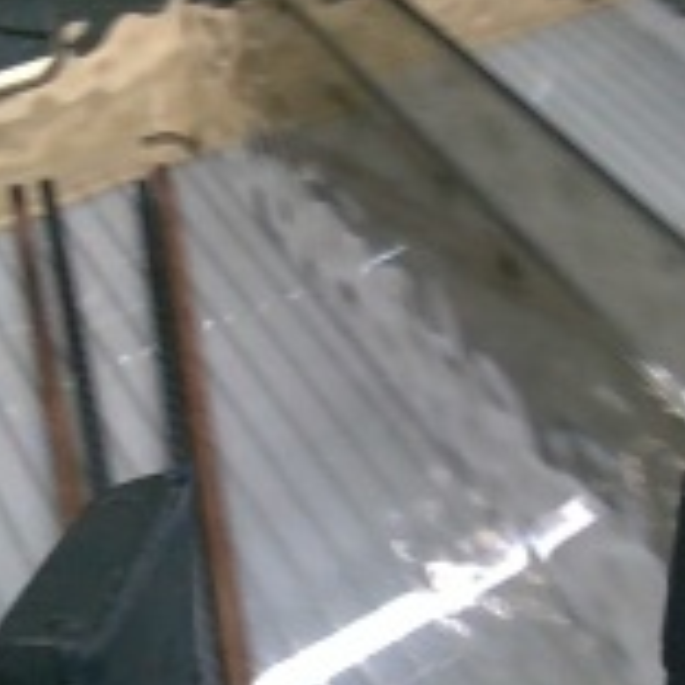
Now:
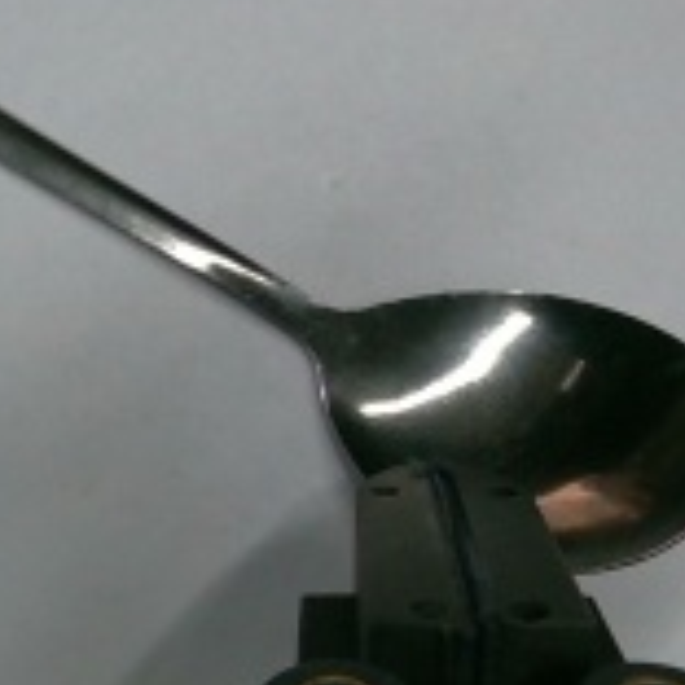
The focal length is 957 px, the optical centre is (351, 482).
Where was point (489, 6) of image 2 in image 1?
out of view
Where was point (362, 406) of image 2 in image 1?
out of view
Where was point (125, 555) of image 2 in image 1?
out of view
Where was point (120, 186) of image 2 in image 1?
out of view
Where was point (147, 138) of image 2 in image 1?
out of view
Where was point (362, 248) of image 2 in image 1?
out of view
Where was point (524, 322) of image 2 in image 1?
out of view
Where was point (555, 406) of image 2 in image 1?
out of view
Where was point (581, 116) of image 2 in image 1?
out of view
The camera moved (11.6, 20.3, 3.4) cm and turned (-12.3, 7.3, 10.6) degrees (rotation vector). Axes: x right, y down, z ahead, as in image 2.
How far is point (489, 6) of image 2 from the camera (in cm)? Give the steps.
Match in image 1: out of view, so can't triangulate
Depth by eye: about 15.4 cm
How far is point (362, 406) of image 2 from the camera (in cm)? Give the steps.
Match in image 1: out of view, so can't triangulate
Depth by eye: about 10.7 cm
